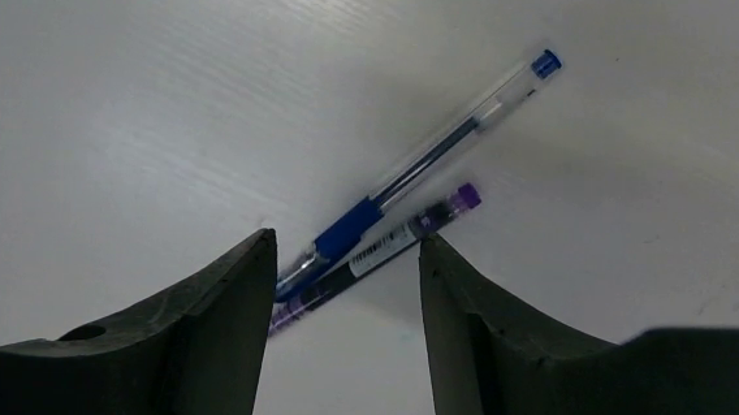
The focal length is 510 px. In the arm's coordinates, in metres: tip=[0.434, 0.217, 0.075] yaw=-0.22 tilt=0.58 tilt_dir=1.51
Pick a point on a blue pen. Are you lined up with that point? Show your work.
Blue pen: pixel (333, 245)
Spot straight below the gripper: (366, 186)
Error right in the image ≈ -0.013 m
Error up in the image ≈ -0.023 m
Image right, in the arm's axes = (cos(yaw), sin(yaw)) = (cos(-0.22), sin(-0.22)) = (0.976, -0.218)
Image up, in the arm's axes = (-sin(yaw), cos(yaw)) = (0.218, 0.976)
Move = error right * image right + error up * image up = -0.013 * (0.976, -0.218) + (-0.023) * (0.218, 0.976) = (-0.018, -0.020) m
Goal = tip + move = (0.434, 0.217) + (-0.018, -0.020) = (0.416, 0.197) m
Length of the move = sqrt((-0.018)^2 + (-0.020)^2) = 0.027 m
Lined up (within 0.02 m)? 0.027 >= 0.02, so no
